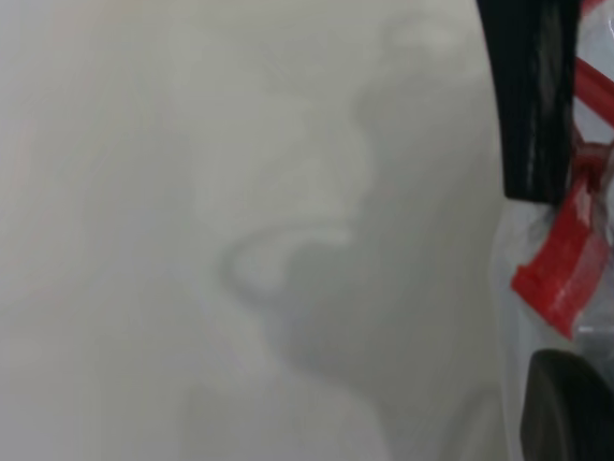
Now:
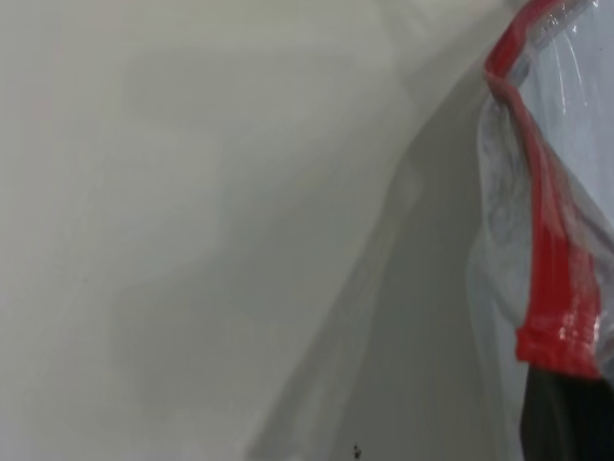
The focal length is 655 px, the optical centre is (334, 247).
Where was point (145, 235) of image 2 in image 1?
out of view
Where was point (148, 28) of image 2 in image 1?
[142, 384]
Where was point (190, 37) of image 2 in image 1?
[181, 377]
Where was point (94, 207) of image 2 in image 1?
out of view
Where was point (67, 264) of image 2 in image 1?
out of view
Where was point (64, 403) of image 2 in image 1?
out of view
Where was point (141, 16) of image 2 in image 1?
[134, 375]
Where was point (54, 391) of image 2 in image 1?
out of view
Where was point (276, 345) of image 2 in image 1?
out of view
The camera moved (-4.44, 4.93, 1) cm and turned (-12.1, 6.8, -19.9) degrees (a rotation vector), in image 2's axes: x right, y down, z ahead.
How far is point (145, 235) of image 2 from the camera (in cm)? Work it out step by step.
Match in image 1: out of view, so can't triangulate
Depth ≈ 22.8 cm
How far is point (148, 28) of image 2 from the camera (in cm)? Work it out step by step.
Match in image 1: (142, 384)
Lens distortion: small
Without the rotation = (142, 384) rotated by (12.1, -6.8, 19.9) degrees = (45, 160)
Shift in y = 160 − 28 = 132 px
Pixels from centre = 160 − 247 = -87 px
Depth = (focal length × move down − pixels from centre × move ahead) ÷ shift = (655 × 4.93 − (-87) × 1) ÷ 132 = (3229.15 − (-87)) ÷ 132 = 3316.15 ÷ 132 = 25.1 cm
